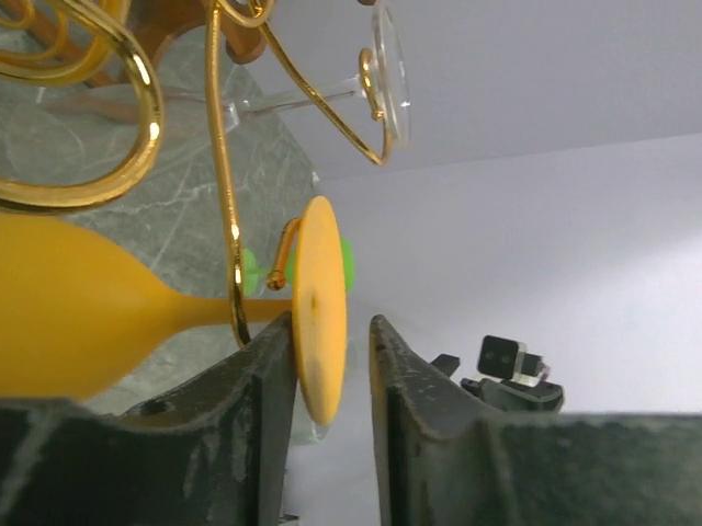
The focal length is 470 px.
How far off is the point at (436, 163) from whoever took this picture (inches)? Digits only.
40.1
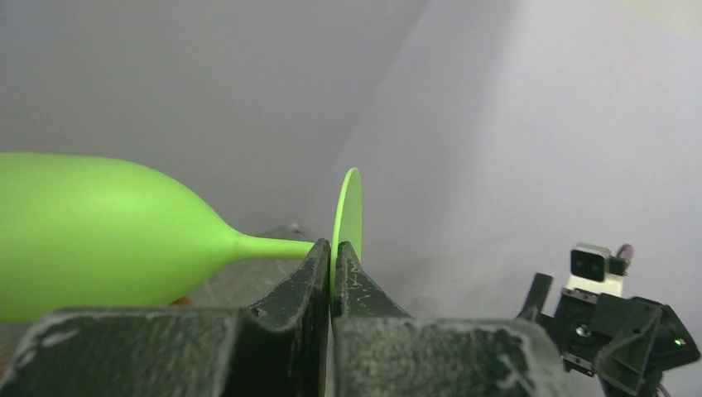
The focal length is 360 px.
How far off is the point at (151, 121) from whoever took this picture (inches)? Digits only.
19.9
